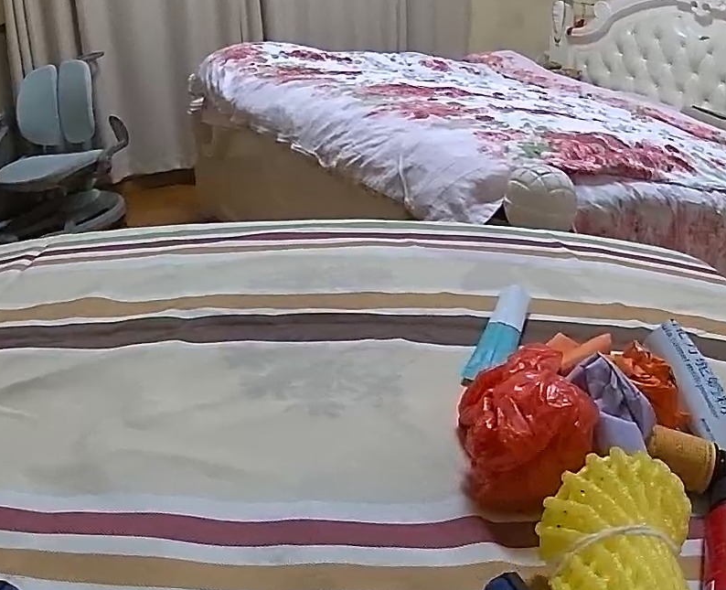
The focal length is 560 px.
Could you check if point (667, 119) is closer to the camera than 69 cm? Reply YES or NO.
NO

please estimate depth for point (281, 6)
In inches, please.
105.1

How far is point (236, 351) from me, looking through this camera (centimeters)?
28.8

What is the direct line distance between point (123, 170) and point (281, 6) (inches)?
47.1

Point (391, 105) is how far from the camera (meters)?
1.035

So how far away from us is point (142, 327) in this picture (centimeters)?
30.8

